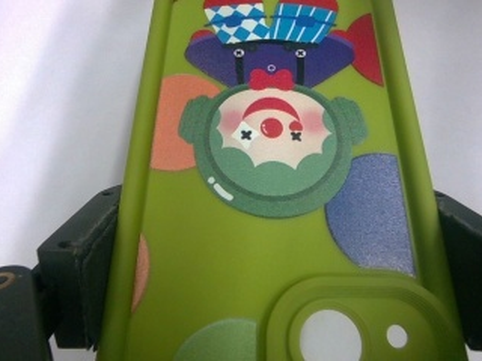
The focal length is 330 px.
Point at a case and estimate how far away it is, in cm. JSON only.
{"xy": [265, 226], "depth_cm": 7.1}
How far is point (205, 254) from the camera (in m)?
0.069
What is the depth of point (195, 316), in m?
0.064
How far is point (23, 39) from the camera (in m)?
0.182
